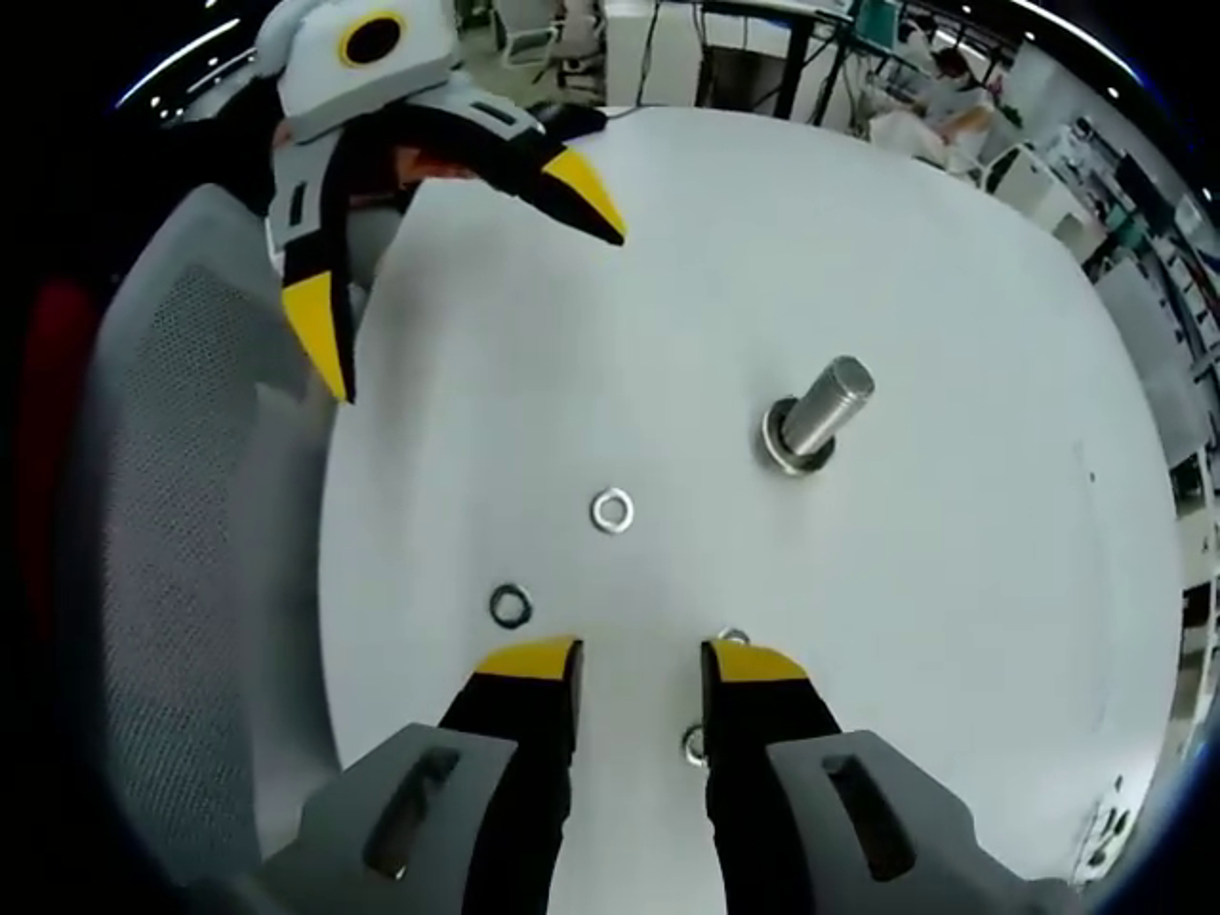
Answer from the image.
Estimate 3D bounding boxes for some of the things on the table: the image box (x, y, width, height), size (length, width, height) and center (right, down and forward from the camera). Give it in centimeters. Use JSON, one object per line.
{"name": "silver metal bolt", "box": [762, 356, 113, 121], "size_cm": [3.2, 2.2, 6.6], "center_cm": [7.7, -1.4, 14.6]}

